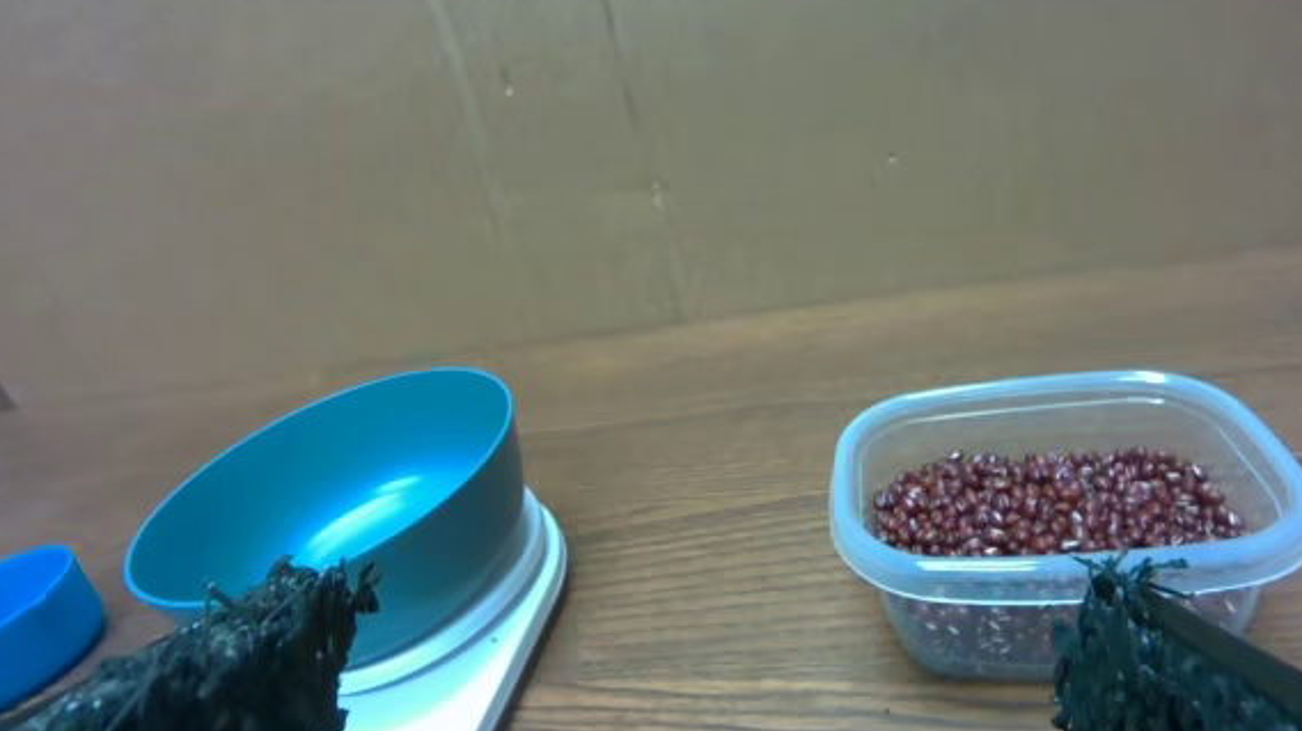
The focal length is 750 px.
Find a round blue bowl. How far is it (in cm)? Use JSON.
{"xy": [44, 596], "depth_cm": 39.2}
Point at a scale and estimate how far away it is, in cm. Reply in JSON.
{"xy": [427, 700], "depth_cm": 30.4}
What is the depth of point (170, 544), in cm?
32.8
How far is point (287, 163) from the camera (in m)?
0.657
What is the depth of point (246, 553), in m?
0.363
